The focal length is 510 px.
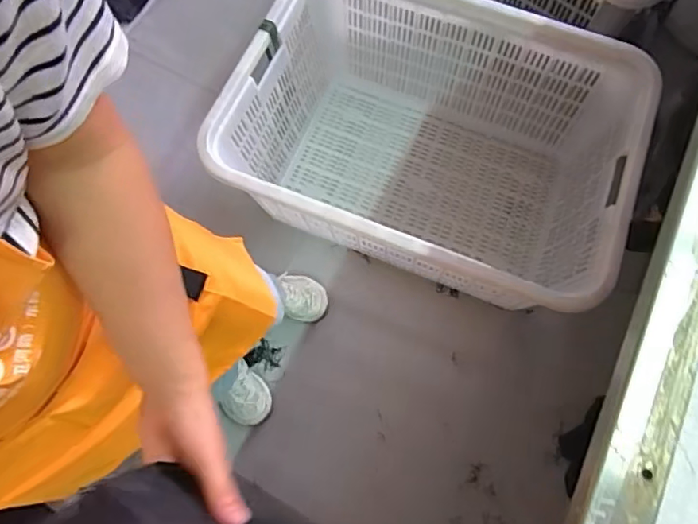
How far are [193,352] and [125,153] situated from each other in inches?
6.30

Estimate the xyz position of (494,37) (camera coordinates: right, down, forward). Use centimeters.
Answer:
(32.5, -50.0, 107.8)

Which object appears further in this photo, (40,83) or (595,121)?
(595,121)

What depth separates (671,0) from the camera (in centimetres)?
133.1

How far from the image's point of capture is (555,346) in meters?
1.158

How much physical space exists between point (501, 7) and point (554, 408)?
866mm

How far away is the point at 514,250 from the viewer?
1.274m

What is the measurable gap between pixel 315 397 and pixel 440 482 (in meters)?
0.327

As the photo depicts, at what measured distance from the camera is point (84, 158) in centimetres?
32.7

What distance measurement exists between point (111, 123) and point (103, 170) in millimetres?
31

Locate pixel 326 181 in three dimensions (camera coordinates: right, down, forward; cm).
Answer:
(-5.7, -21.4, 133.5)

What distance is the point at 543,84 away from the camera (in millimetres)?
1136

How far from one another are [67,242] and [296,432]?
926 mm

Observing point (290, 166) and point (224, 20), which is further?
point (224, 20)

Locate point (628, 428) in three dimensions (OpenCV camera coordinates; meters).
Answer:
(0.228, 0.134, 0.421)

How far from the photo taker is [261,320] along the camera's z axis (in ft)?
2.486

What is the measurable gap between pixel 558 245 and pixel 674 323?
0.736m

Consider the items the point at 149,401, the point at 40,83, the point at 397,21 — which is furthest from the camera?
the point at 397,21

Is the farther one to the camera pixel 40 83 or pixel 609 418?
pixel 609 418

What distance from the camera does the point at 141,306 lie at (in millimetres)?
393

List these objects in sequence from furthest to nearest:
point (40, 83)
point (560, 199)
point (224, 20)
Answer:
1. point (224, 20)
2. point (560, 199)
3. point (40, 83)

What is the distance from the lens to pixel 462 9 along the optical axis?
104.0 centimetres

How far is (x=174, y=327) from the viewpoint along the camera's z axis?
1.328ft
